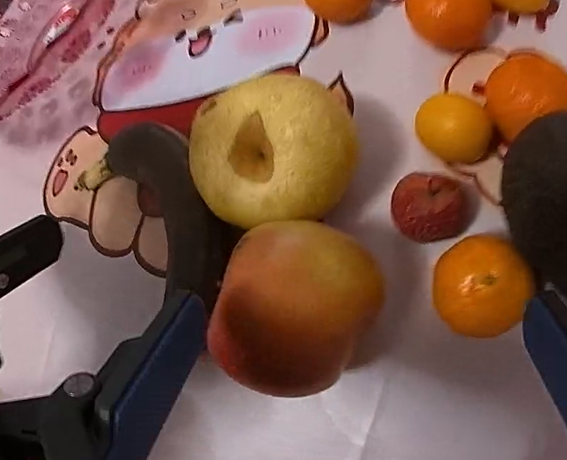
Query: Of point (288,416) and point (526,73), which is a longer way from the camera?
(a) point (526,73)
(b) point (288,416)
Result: b
